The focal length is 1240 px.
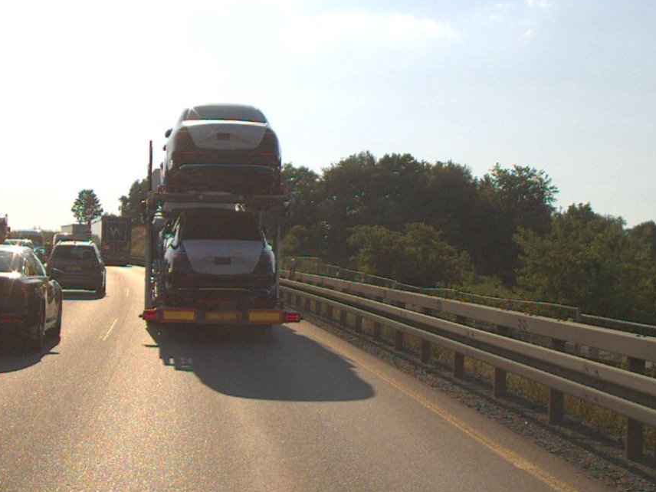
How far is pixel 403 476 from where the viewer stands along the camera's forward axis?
27.7ft

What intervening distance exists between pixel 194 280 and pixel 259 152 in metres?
2.16

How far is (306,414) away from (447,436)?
5.55ft

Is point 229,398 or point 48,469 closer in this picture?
point 48,469

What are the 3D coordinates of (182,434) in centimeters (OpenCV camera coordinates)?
(-118, 146, 1000)

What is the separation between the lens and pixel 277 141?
2383cm

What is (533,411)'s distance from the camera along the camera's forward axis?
12.2m

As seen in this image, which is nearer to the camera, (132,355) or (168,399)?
(168,399)

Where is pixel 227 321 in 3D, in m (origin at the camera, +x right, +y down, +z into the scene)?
(-1.59, 1.14, 19.42)

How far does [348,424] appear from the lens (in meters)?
10.8

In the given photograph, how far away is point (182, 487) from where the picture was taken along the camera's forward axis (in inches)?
306

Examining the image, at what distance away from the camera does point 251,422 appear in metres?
10.8

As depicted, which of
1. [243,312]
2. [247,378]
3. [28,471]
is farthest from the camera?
[243,312]

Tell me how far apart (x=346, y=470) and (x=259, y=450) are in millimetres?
1028

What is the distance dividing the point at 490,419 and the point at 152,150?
15964 millimetres

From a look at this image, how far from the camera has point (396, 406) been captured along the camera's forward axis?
12.1m

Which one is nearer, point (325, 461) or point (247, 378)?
point (325, 461)

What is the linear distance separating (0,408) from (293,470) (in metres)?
4.04

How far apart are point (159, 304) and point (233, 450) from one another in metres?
10.9

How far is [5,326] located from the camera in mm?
15747

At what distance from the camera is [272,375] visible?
49.2 ft

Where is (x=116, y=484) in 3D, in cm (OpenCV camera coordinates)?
(-136, 146, 786)

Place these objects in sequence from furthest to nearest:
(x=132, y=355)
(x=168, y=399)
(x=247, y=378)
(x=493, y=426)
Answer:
(x=132, y=355)
(x=247, y=378)
(x=168, y=399)
(x=493, y=426)
